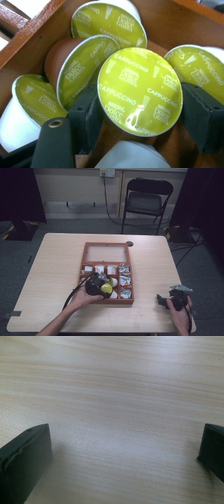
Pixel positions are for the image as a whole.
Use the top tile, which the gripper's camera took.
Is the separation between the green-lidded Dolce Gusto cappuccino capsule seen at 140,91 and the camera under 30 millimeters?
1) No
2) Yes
1
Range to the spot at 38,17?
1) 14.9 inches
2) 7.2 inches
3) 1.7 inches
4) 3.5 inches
4
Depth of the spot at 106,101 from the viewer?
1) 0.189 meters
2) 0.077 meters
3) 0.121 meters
2
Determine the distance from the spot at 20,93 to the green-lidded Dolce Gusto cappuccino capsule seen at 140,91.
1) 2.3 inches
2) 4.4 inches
1
